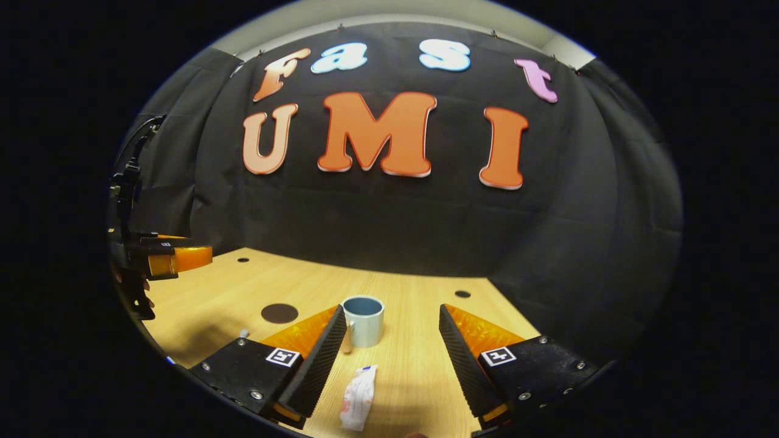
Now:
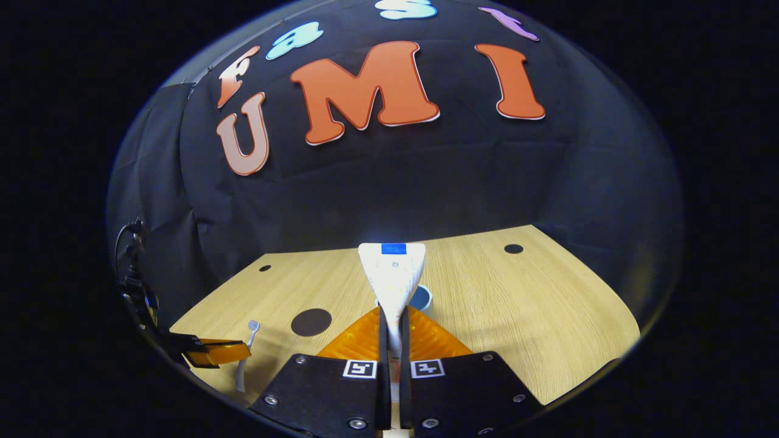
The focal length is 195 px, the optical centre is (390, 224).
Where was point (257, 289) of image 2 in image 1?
[233, 276]
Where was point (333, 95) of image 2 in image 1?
[352, 131]
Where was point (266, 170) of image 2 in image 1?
[275, 175]
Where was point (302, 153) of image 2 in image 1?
[310, 172]
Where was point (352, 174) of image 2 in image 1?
[345, 203]
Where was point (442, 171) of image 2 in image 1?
[418, 217]
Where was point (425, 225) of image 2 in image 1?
[394, 260]
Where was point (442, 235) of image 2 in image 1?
[406, 272]
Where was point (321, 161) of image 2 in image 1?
[323, 185]
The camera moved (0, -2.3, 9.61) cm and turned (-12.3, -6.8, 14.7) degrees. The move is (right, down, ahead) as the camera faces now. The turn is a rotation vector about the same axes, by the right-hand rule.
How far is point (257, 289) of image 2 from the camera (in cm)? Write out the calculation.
In image 1: (233, 276)
Lens distortion: too large to triangulate
Estimated depth ~ 45.3 cm
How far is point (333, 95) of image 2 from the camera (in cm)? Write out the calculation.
In image 1: (352, 131)
Lens distortion: too large to triangulate
Estimated depth ~ 38.6 cm
